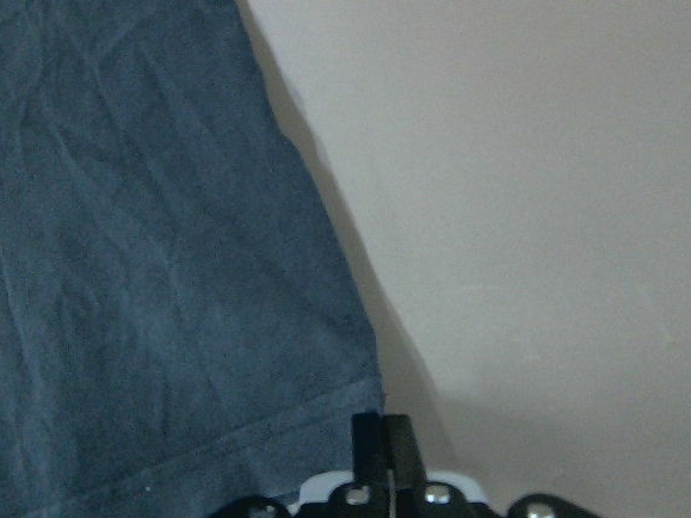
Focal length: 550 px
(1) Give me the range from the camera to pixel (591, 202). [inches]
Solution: 6.5 inches
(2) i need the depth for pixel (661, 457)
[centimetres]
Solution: 15.3 centimetres
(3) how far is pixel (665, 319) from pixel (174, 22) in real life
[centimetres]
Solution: 20.3 centimetres
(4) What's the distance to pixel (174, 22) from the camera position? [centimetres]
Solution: 21.8 centimetres
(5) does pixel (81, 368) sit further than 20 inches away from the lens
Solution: No
